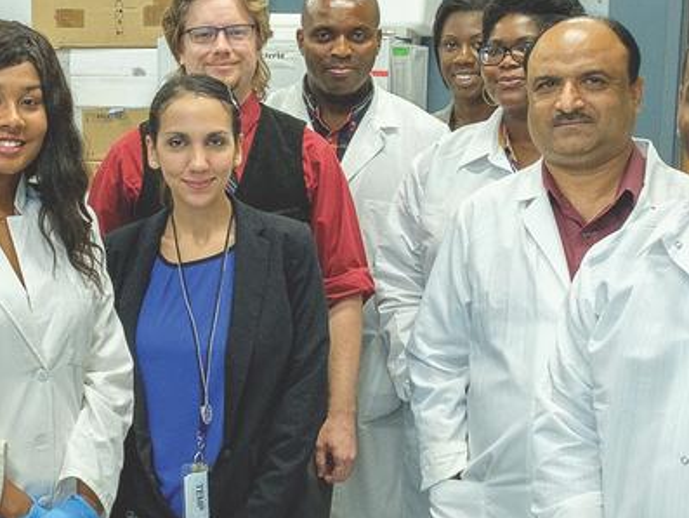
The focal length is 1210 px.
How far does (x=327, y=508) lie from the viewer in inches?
88.3

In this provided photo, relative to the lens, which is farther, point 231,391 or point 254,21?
point 254,21

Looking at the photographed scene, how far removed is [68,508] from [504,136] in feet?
3.81

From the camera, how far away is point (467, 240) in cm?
206

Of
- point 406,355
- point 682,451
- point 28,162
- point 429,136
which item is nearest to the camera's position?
point 682,451

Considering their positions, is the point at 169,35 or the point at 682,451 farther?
the point at 169,35

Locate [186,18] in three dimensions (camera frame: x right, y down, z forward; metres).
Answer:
(-0.32, -0.49, 2.46)

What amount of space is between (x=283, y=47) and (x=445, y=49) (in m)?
0.93

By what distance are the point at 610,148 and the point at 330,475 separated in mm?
728

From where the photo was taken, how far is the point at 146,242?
1981 mm

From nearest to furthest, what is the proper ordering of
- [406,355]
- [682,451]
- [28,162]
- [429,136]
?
[682,451] < [28,162] < [406,355] < [429,136]

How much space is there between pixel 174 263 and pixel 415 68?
2.66 meters

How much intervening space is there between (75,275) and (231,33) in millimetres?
783

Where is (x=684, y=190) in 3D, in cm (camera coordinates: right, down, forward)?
(55, -11, 208)

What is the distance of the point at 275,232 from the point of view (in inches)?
79.4

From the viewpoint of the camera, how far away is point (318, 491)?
2.12m

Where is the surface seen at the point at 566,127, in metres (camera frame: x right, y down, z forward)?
(0.35, -0.21, 2.00)

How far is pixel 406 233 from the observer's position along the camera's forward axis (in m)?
2.43

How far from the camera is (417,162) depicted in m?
2.52

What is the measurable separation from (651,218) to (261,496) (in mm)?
729

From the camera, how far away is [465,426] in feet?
6.76

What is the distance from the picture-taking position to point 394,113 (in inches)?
107

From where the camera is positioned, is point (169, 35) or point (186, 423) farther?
point (169, 35)
